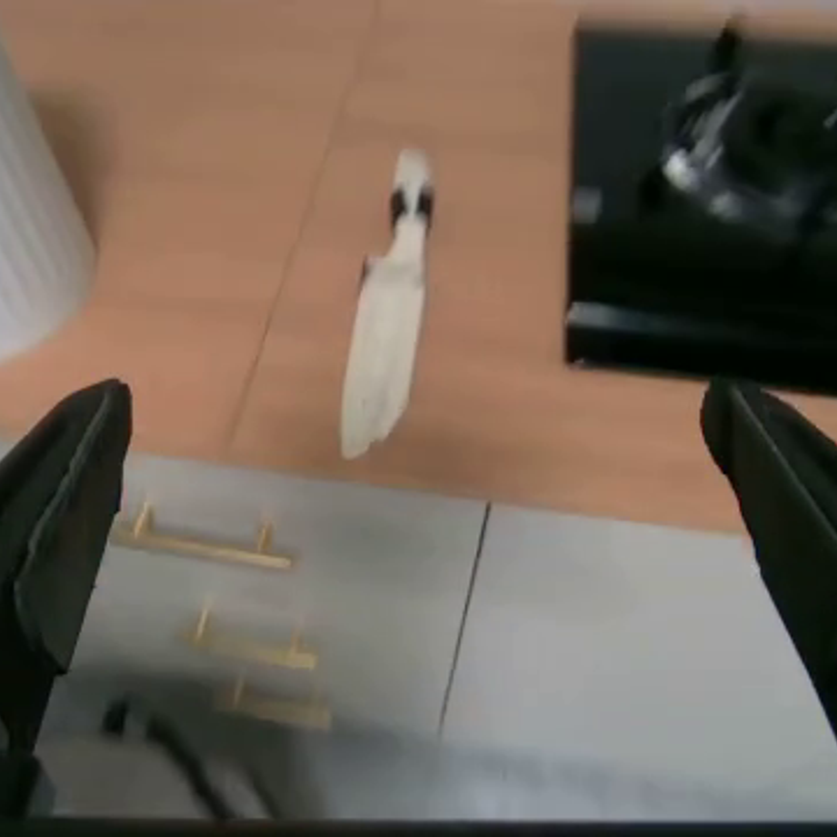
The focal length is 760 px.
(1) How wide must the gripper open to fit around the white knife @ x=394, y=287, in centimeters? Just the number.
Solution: 4.0
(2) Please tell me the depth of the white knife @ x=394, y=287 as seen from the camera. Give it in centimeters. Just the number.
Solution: 48.6
